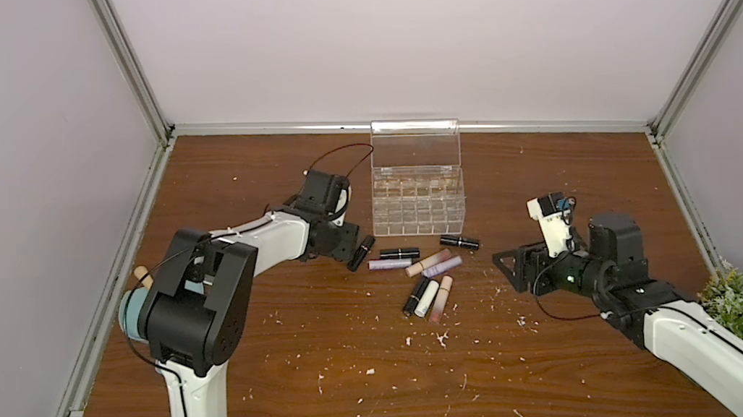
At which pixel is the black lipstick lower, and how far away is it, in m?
(421, 282), 0.967 m
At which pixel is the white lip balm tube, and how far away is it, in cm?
(429, 291), 95.3 cm
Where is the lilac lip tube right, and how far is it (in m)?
(451, 263), 0.991 m
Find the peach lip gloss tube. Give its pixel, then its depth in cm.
(414, 269), 98.4 cm
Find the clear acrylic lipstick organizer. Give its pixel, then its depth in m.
(417, 177), 1.083 m
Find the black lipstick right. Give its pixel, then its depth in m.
(446, 238), 1.030 m
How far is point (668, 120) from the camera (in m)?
1.219
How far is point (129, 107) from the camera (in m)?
1.163
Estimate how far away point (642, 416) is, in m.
0.827
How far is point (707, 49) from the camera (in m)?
1.066
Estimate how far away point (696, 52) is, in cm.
109.4
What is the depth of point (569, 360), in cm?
88.6
